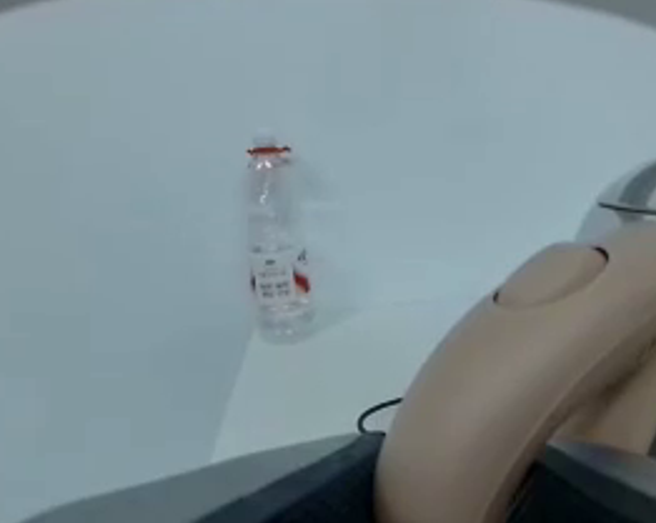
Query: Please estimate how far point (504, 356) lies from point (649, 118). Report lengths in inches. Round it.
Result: 31 inches
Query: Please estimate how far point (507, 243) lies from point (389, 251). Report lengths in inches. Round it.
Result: 8 inches
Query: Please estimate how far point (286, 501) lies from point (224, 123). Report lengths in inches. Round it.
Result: 22 inches
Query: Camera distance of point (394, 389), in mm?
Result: 445 millimeters
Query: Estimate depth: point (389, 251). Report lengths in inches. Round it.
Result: 25 inches
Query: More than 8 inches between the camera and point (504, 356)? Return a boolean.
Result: False
